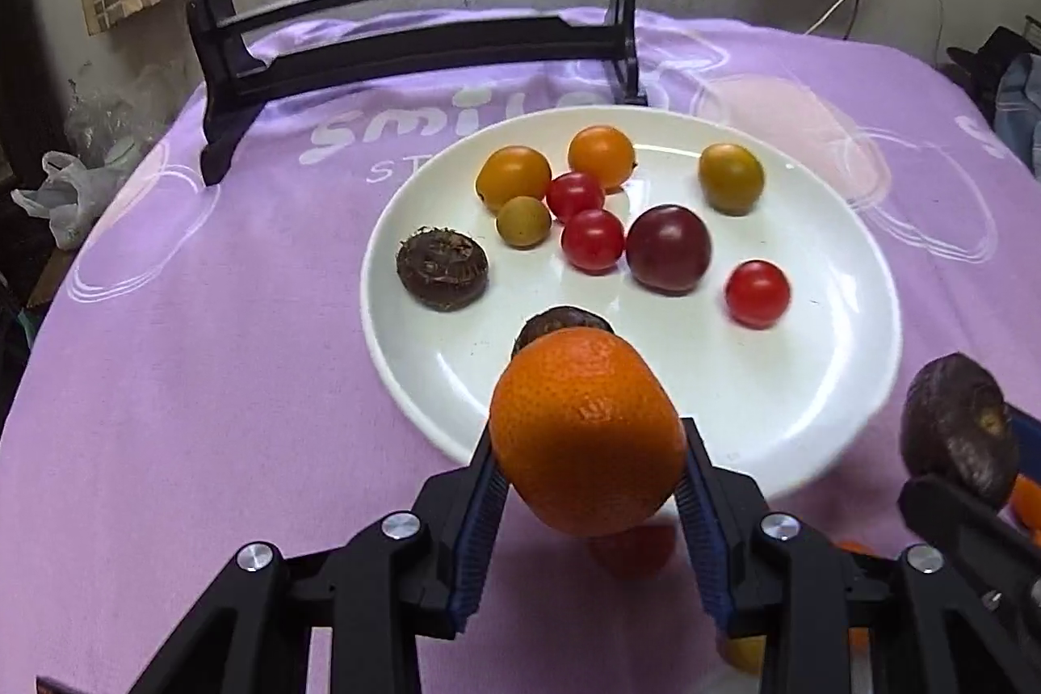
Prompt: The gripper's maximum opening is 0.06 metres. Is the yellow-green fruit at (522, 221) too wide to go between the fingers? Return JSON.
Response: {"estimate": false}

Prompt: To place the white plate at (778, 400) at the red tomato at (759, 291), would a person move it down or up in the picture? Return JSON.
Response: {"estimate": "up"}

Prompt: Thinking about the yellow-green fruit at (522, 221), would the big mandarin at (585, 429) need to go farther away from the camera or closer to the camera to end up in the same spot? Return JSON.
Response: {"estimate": "farther"}

